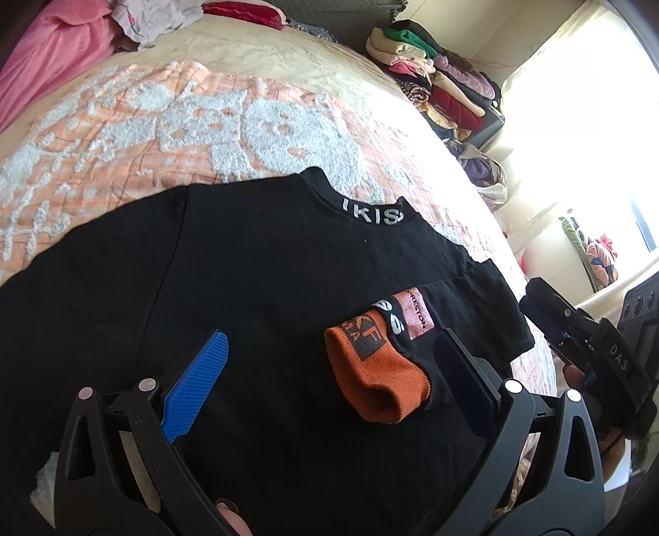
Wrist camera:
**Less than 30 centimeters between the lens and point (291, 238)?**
yep

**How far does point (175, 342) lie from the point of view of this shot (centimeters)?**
11.7 centimeters

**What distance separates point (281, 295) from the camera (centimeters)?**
17.2 centimeters

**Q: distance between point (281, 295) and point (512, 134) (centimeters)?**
204.2 centimeters

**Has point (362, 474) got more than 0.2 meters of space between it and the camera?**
nope

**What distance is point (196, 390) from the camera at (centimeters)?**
7.7 centimeters

